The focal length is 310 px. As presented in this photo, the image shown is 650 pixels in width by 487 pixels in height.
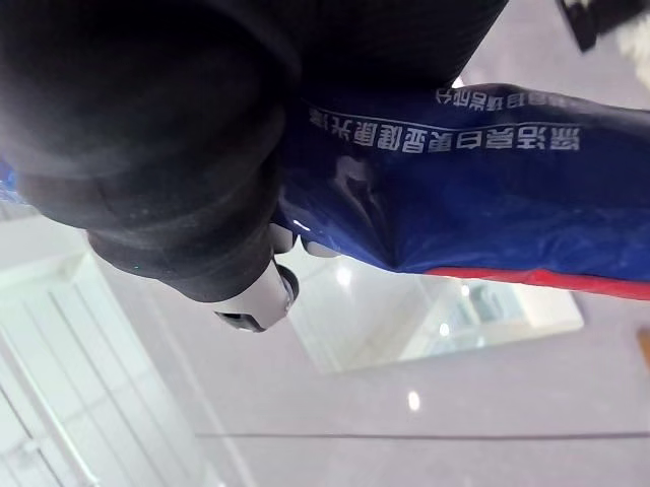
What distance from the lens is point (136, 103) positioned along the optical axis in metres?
0.048

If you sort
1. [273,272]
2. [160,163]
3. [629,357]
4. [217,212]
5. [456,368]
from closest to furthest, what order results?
[160,163], [217,212], [273,272], [629,357], [456,368]

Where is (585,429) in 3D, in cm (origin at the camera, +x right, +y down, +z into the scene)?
(48.6, 31.8, 54.6)

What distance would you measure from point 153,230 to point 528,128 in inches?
4.33

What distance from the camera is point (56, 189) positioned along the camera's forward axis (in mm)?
66

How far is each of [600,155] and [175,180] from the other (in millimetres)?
115

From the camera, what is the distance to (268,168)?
0.094 meters

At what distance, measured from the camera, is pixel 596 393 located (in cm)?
51.8

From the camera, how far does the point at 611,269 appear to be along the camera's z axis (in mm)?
92

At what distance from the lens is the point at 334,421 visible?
39.09 inches

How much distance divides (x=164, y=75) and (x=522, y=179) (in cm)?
9.6

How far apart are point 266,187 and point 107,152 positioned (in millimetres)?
44

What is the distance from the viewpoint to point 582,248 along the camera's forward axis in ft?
0.304

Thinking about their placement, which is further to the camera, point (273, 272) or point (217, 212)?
point (273, 272)

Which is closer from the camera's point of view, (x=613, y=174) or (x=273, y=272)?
(x=613, y=174)

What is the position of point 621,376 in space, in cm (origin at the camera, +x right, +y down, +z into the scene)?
(49.4, 19.9, 48.9)

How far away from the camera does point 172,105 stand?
0.173ft

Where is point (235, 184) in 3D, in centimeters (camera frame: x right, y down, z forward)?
(-2.1, -1.8, 7.8)

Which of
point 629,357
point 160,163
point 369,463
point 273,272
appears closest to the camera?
point 160,163

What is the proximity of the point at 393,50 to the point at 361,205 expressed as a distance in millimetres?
44

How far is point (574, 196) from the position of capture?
0.295ft

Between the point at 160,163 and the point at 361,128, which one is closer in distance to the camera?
the point at 160,163

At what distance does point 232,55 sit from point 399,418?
0.933 meters
